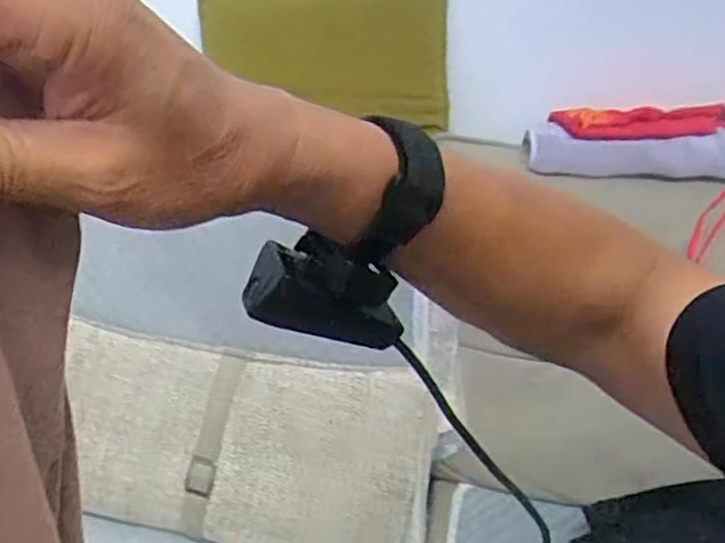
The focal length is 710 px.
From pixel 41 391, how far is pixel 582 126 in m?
1.020

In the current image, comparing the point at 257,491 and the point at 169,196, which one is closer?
the point at 169,196

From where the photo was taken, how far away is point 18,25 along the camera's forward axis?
0.573 ft

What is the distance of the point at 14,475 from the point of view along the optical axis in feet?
0.747

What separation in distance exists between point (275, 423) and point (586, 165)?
0.598 metres

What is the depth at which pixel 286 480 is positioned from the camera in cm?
100.7

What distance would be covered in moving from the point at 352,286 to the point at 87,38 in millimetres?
159

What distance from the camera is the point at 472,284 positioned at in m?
0.354

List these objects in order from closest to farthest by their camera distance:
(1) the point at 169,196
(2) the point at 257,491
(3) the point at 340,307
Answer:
(1) the point at 169,196
(3) the point at 340,307
(2) the point at 257,491

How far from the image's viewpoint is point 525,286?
0.356 metres

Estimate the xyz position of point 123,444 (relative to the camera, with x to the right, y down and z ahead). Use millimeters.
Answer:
(-355, 258, 1042)

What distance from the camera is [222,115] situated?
0.726ft

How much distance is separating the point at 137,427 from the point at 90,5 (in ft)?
3.127

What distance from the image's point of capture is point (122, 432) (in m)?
1.044

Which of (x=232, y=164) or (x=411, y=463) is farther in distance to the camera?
(x=411, y=463)

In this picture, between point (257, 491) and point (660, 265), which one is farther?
point (257, 491)

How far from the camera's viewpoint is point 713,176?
107.4 centimetres

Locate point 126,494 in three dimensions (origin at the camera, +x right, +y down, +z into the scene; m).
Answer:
(-0.353, 0.333, 1.045)

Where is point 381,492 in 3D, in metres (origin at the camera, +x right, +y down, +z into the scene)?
(0.027, 0.314, 1.018)

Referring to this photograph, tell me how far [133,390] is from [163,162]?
0.918 meters

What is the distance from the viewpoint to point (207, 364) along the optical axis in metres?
1.077

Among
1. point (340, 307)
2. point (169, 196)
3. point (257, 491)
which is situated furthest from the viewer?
point (257, 491)

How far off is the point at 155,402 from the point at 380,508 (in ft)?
1.202
